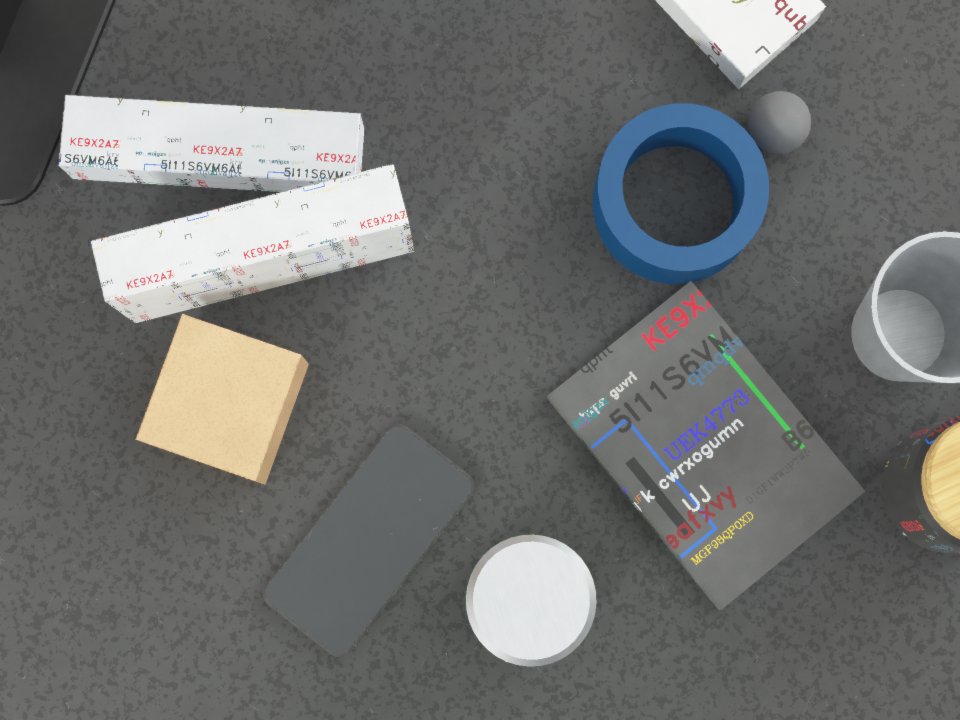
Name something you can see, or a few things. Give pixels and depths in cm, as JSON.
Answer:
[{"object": "cup", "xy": [913, 313], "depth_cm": 106.6}, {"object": "box", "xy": [254, 245], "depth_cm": 98.3}]

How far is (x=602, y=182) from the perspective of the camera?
1.031 m

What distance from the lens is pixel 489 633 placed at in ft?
3.071

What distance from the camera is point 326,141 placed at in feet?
3.424

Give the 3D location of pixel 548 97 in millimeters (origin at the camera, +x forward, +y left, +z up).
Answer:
(1087, -45, 172)

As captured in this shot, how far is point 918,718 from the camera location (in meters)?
1.039

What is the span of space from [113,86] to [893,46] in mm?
512

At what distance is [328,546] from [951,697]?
401mm

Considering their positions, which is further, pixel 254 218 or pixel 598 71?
pixel 598 71

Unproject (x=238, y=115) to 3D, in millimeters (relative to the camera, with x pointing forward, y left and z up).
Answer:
(1045, 152, 154)

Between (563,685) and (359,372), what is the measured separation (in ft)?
0.774

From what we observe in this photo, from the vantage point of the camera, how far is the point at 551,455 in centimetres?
105.8

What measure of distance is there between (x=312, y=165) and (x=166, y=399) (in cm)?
17.2

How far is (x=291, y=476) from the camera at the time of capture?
3.466 feet

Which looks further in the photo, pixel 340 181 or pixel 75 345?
pixel 75 345

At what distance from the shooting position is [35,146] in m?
1.072

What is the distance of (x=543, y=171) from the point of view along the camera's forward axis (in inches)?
42.57
